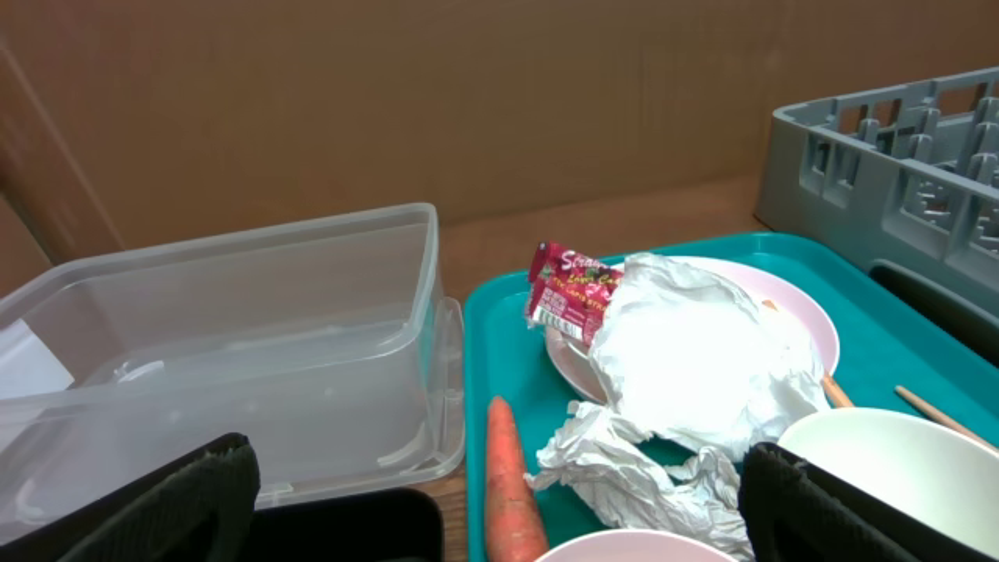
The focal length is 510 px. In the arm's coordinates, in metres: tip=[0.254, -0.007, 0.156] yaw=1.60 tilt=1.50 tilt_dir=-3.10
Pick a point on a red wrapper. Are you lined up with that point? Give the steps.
Red wrapper: at (573, 283)
Spot straight below the gripper: below the picture
Error right in the picture: about 0.034 m
Error up in the picture: about 0.222 m
Picture right, in the arm's axes = (cos(yaw), sin(yaw)) = (cos(1.60), sin(1.60)) = (-0.029, 1.000)
Picture up, in the arm's axes = (-sin(yaw), cos(yaw)) = (-1.000, -0.029)
Move = error right * picture right + error up * picture up = 0.034 * (-0.029, 1.000) + 0.222 * (-1.000, -0.029) = (-0.223, 0.028) m
Goal = tip + move = (0.254, -0.007) + (-0.223, 0.028) = (0.031, 0.021) m
Length of the move = sqrt((-0.223)^2 + 0.028^2) = 0.225 m
Lined up (within 0.02 m)? 0.225 >= 0.02, so no
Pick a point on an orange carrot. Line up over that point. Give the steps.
Orange carrot: at (515, 529)
Spot straight below the gripper: below the picture
Error right in the picture: about -0.012 m
Error up in the picture: about 0.077 m
Picture right, in the arm's axes = (cos(yaw), sin(yaw)) = (cos(1.60), sin(1.60)) = (-0.029, 1.000)
Picture up, in the arm's axes = (-sin(yaw), cos(yaw)) = (-1.000, -0.029)
Move = error right * picture right + error up * picture up = -0.012 * (-0.029, 1.000) + 0.077 * (-1.000, -0.029) = (-0.077, -0.014) m
Goal = tip + move = (0.254, -0.007) + (-0.077, -0.014) = (0.177, -0.021) m
Length of the move = sqrt((-0.077)^2 + (-0.014)^2) = 0.078 m
Lined up already (within 0.02 m)? 0.078 >= 0.02, so no
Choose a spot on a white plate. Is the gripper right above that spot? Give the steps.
White plate: at (765, 286)
Spot straight below the gripper: below the picture
Error right in the picture: about 0.181 m
Error up in the picture: about 0.261 m
Picture right, in the arm's axes = (cos(yaw), sin(yaw)) = (cos(1.60), sin(1.60)) = (-0.029, 1.000)
Picture up, in the arm's axes = (-sin(yaw), cos(yaw)) = (-1.000, -0.029)
Move = error right * picture right + error up * picture up = 0.181 * (-0.029, 1.000) + 0.261 * (-1.000, -0.029) = (-0.266, 0.173) m
Goal = tip + move = (0.254, -0.007) + (-0.266, 0.173) = (-0.012, 0.166) m
Length of the move = sqrt((-0.266)^2 + 0.173^2) = 0.317 m
Lined up (within 0.02 m)? 0.317 >= 0.02, so no
